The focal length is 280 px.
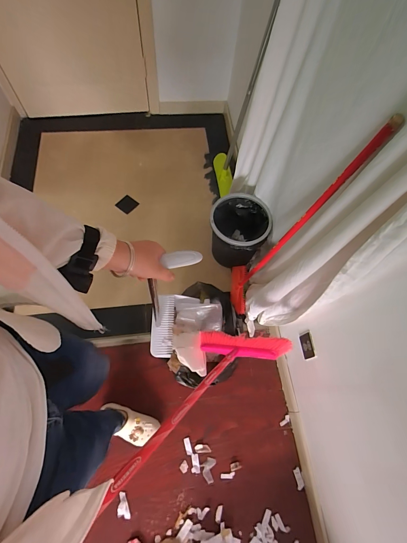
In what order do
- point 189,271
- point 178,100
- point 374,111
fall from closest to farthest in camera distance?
point 374,111
point 189,271
point 178,100

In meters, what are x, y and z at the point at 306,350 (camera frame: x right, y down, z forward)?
(0.357, 0.275, 0.974)

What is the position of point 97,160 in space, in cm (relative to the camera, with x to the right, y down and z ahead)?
(-63.6, -66.2, 167.6)

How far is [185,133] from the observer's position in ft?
5.768

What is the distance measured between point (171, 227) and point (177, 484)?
4.035 feet

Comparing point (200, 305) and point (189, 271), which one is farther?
point (189, 271)

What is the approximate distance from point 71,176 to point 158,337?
1238 millimetres

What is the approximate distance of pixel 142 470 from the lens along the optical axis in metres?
1.064

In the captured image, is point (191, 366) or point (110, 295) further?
point (110, 295)

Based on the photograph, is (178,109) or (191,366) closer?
(191,366)

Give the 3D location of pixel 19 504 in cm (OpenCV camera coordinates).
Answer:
(-20.0, 25.3, 30.4)

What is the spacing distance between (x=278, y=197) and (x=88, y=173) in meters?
1.191

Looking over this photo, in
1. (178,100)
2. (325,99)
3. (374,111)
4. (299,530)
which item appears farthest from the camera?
(178,100)

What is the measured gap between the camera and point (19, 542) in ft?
0.894

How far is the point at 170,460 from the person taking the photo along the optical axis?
1.078 metres

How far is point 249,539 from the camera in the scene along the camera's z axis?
3.217 feet

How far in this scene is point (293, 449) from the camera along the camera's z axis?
1095 millimetres

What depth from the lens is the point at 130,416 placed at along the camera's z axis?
108.2 cm

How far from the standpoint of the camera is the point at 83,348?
0.621m

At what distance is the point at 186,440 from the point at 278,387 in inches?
16.88

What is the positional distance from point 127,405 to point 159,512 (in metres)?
0.380

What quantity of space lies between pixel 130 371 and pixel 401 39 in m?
1.267

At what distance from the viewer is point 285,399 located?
116.4 centimetres
